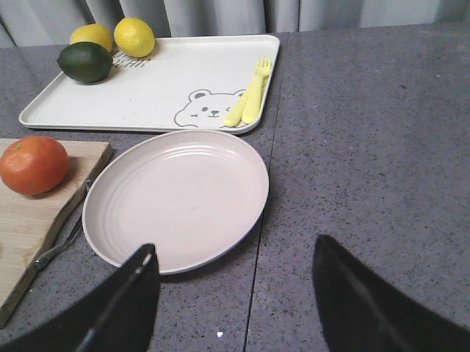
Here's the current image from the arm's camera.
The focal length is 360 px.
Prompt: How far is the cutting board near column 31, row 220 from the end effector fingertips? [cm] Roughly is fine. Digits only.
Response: 36

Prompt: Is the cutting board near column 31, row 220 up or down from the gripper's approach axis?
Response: down

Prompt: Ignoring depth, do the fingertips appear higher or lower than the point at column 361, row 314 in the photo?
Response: Higher

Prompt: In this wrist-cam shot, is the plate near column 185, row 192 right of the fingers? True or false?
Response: False

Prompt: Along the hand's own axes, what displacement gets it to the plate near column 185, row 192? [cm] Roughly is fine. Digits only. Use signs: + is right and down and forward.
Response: [-6, 10, 27]

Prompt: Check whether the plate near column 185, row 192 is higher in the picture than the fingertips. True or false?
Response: True

